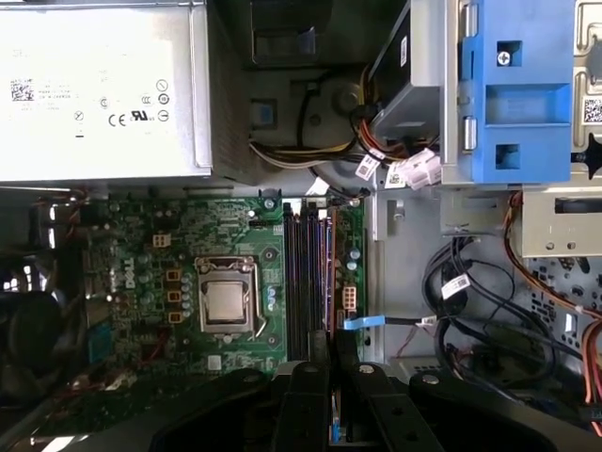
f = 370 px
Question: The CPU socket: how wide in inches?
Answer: approximately 2.0 in

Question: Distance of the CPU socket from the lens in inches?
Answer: approximately 12.5 in

